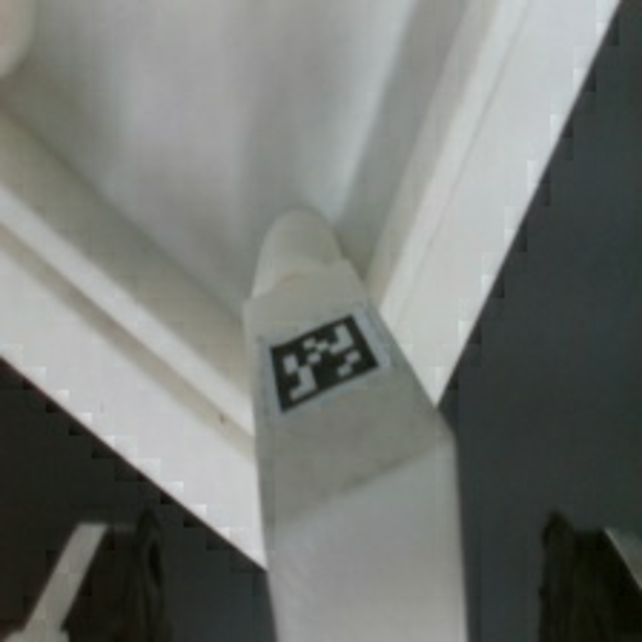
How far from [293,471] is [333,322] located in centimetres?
3.2

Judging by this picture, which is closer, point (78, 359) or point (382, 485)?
point (382, 485)

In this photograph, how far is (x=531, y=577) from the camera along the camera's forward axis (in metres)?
0.20

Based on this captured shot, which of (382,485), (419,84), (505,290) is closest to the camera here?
(382,485)

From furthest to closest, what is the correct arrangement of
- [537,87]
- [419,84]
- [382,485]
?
1. [419,84]
2. [537,87]
3. [382,485]

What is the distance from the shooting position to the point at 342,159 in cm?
15.3

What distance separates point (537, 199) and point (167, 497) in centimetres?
15.8

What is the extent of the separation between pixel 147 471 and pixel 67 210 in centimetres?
5.3

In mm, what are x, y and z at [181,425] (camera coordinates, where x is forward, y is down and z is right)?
(146, 20, -46)

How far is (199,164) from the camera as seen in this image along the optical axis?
0.497 feet

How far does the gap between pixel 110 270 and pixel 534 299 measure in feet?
0.49

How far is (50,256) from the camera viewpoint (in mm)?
132

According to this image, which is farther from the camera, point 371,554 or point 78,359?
point 78,359

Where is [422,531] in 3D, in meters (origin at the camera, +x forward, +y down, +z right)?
(0.072, 0.019, 0.015)

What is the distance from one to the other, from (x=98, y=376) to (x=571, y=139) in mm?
164

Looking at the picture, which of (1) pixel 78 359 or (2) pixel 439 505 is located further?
(1) pixel 78 359

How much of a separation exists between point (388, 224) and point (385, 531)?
0.09 m

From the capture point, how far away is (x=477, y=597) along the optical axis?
204 millimetres

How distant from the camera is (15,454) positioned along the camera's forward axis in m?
0.18

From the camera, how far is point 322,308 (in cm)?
10.9

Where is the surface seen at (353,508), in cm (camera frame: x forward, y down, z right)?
(6.9, 1.7, 0.4)

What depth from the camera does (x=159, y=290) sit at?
14.6 centimetres

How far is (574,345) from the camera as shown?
17.7 centimetres
